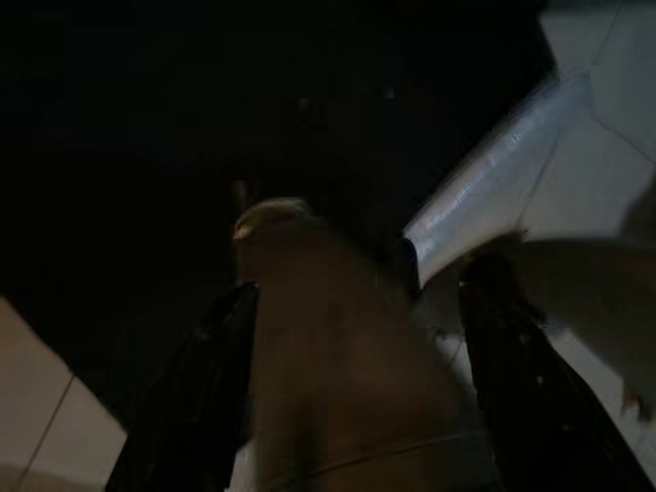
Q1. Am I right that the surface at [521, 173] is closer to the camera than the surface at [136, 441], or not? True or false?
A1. False

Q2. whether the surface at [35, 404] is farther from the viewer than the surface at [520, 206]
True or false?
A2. False

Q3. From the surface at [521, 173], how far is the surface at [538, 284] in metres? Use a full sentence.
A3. The distance of the surface at [521, 173] from the surface at [538, 284] is about 0.491 m.

